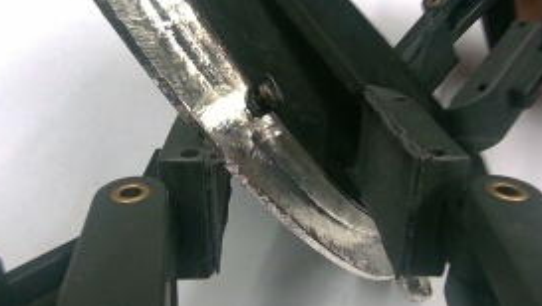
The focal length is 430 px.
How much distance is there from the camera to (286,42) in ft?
0.320

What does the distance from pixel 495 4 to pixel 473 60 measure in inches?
2.72

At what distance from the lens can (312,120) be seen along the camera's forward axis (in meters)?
0.100

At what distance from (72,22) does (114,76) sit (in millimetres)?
41

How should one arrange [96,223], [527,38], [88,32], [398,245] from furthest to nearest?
[88,32]
[527,38]
[398,245]
[96,223]

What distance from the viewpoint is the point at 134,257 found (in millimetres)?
61

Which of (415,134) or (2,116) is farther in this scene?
(2,116)

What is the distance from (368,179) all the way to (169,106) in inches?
4.38

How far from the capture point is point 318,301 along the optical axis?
148 mm

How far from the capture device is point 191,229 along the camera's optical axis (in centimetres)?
8.3

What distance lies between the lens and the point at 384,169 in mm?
92

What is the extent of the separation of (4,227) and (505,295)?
145mm

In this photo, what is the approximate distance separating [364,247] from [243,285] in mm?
56

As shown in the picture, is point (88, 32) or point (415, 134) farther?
point (88, 32)

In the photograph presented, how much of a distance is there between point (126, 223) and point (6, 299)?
0.73 inches

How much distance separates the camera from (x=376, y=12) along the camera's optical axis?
0.857 feet

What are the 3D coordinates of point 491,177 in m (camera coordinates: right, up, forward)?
(0.041, -0.005, 0.079)

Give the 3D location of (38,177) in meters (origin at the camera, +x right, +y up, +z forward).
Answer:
(-0.083, -0.009, 0.154)

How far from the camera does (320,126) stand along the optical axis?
0.101 meters

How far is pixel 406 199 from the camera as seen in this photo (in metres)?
0.083

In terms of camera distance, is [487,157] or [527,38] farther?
[487,157]

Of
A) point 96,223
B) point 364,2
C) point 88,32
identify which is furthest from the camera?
point 364,2

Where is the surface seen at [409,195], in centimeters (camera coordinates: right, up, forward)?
(2.6, -0.8, 8.2)
